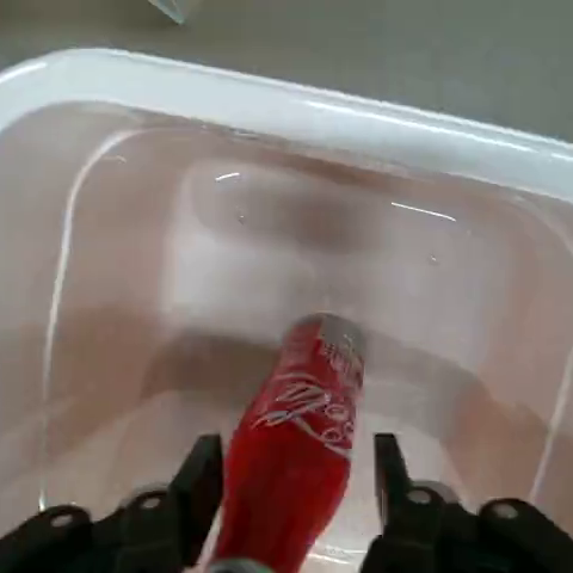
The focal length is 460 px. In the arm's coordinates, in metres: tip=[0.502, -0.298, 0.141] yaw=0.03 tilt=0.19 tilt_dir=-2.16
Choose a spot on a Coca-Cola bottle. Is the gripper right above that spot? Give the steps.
Coca-Cola bottle: at (295, 443)
Going straight down, the gripper lands at: (310, 416)
Offset right in the picture ≈ -0.003 m
Offset up in the picture ≈ -0.003 m
Picture right, in the arm's axes = (cos(yaw), sin(yaw)) = (cos(0.03), sin(0.03)) = (1.000, 0.030)
Picture up, in the arm's axes = (-sin(yaw), cos(yaw)) = (-0.030, 1.000)
Move = offset right × picture right + offset up × picture up = -0.003 × (1.000, 0.030) + (-0.003) × (-0.030, 1.000) = (-0.003, -0.003) m
New position = tip + move = (0.502, -0.298) + (-0.003, -0.003) = (0.499, -0.301) m
Length of the move = √((-0.003)² + (-0.003)²) = 0.004 m
Lined up (within 0.02 m)? 0.004 < 0.02, so yes
